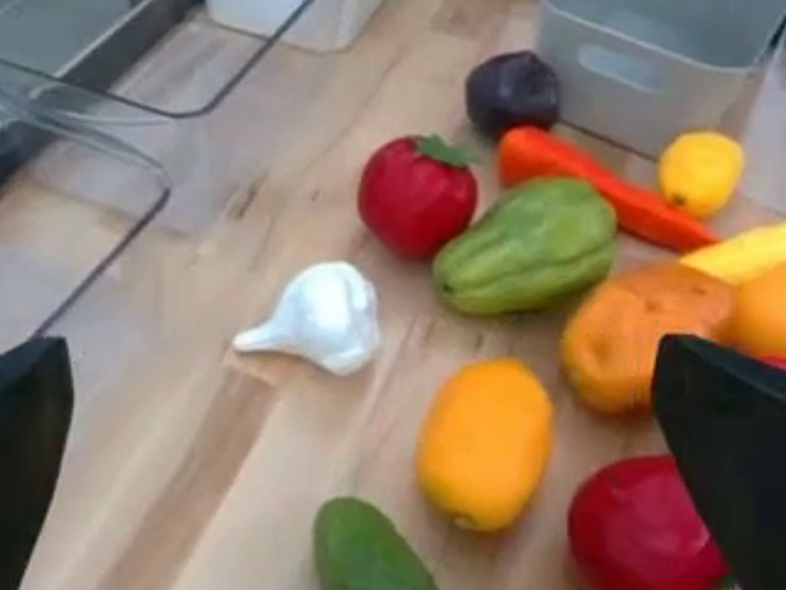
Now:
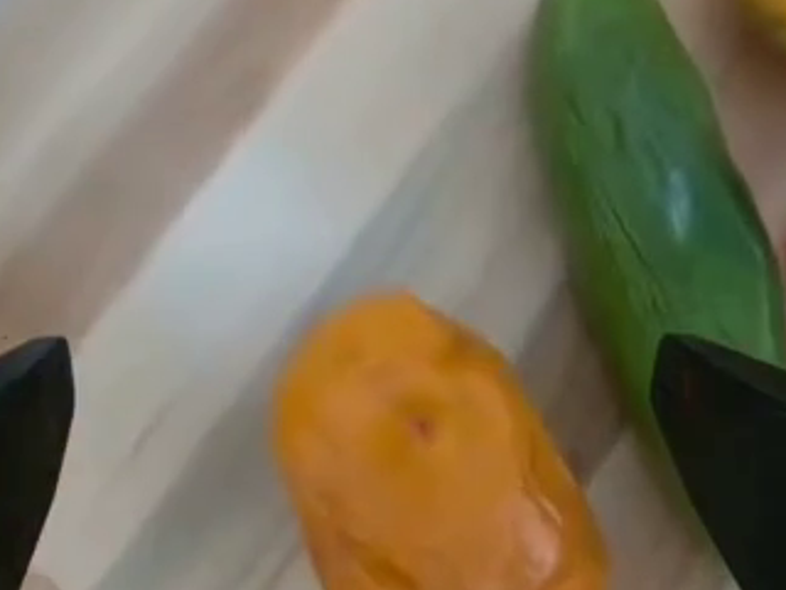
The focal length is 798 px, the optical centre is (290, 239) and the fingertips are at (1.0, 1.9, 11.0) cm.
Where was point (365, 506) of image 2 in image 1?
out of view
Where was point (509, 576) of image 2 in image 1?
out of view
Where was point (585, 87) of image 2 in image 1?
[349, 580]
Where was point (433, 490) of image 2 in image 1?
out of view
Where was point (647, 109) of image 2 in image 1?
[388, 587]
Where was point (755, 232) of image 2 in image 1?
out of view
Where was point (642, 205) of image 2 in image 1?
out of view
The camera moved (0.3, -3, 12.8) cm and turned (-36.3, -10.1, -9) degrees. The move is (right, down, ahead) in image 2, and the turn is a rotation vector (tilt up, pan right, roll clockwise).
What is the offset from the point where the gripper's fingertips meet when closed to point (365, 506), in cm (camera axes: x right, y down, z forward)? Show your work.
Match in image 1: out of view, so can't triangulate
Depth by eye ≈ 16.2 cm
Right of the camera = (x - centre x) · depth / focal length = (365 - 290) · 16.2 / 798 = 1.5 cm
Down from the camera = (y - centre y) · depth / focal length = (506 - 239) · 16.2 / 798 = 5.4 cm
From the fingertips = (right, down, depth) - fingertips = (1.5, 5.4, 16.2) - (1.0, 1.9, 11.0) = (0.5, 3.5, 5.2) cm
Would closing now pinch that exact spot? no
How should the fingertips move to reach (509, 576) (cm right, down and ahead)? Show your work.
Match in image 1: out of view, so can't triangulate
Depth by eye ≈ 15.9 cm
Right of the camera = (x - centre x) · depth / focal length = (509 - 290) · 15.9 / 798 = 4.4 cm
Down from the camera = (y - centre y) · depth / focal length = (576 - 239) · 15.9 / 798 = 6.7 cm
From the fingertips = (right, down, depth) - fingertips = (4.4, 6.7, 15.9) - (1.0, 1.9, 11.0) = (3.4, 4.8, 4.9) cm
Would closing now pinch that exact spot? no
